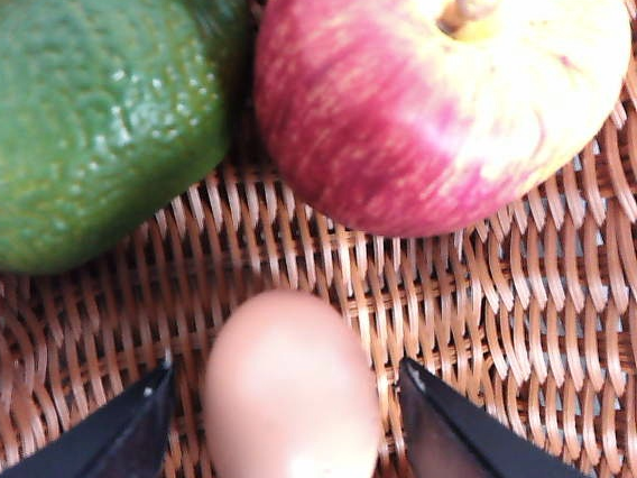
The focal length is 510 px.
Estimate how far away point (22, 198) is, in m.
0.092
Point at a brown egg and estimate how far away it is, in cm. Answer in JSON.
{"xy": [292, 394], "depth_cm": 11.4}
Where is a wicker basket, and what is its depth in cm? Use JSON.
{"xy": [516, 306], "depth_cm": 14.9}
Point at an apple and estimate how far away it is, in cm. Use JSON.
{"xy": [416, 104], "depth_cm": 8.0}
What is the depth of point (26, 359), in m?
0.136
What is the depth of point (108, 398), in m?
0.147
